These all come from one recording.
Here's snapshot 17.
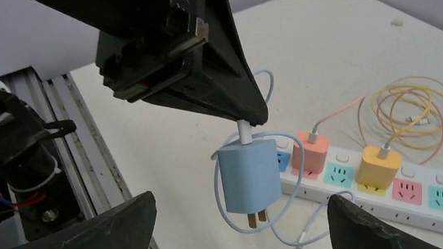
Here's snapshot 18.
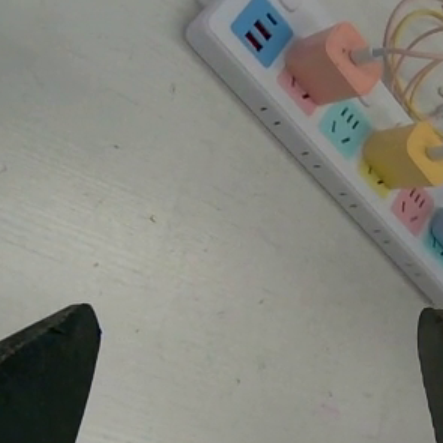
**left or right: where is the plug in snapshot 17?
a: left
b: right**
b

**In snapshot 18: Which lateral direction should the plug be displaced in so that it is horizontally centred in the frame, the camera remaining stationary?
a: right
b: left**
b

